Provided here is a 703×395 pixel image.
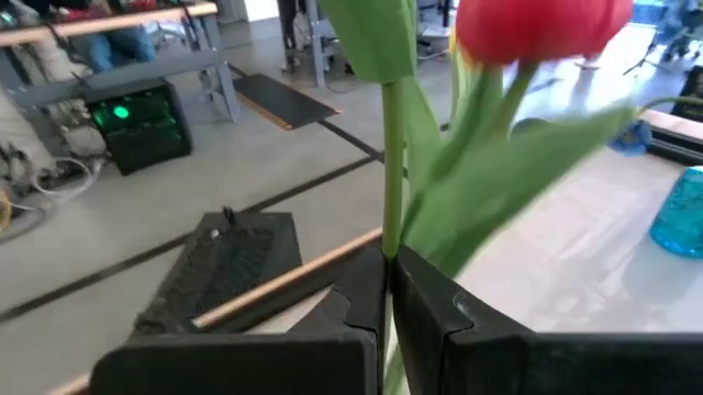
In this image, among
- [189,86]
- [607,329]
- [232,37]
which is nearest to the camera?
[607,329]

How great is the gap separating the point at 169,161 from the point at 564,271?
259.5cm

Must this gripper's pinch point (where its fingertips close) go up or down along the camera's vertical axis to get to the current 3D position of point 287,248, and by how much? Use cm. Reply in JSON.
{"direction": "down", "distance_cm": 9.3}

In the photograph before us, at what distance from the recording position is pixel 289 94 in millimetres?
3392

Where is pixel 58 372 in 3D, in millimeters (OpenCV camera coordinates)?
(-1054, 612, 1252)

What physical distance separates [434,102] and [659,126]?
2.407 meters

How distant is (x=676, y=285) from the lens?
365 millimetres

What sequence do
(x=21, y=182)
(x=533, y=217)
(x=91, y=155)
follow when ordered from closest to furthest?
(x=533, y=217) → (x=21, y=182) → (x=91, y=155)

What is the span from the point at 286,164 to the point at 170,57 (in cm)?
114.7

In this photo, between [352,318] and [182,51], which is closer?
[352,318]

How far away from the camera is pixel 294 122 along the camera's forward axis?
287.3 cm

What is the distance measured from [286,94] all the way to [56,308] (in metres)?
2.485

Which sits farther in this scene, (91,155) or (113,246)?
(91,155)

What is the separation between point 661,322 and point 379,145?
7.206ft

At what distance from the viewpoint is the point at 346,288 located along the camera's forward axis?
0.251ft

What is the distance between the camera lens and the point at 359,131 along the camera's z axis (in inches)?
105.03

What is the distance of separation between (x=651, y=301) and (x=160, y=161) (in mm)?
2680

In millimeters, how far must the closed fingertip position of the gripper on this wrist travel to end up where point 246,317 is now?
293

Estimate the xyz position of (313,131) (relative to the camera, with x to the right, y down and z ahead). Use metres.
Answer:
(-0.317, -0.532, 2.718)

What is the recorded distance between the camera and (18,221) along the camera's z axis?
2008 mm

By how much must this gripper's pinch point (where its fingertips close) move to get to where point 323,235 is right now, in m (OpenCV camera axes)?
(-0.165, 0.151, 1.643)

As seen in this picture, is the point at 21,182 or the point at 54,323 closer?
the point at 54,323

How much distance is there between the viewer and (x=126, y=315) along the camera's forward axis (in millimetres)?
1436

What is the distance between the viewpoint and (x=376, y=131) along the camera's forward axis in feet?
8.694

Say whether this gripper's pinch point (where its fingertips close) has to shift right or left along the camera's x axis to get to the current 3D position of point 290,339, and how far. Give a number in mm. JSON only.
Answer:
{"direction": "left", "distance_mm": 17}

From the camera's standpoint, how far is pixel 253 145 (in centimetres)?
259.2

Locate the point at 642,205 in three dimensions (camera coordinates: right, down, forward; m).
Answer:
(0.383, 0.007, 0.470)
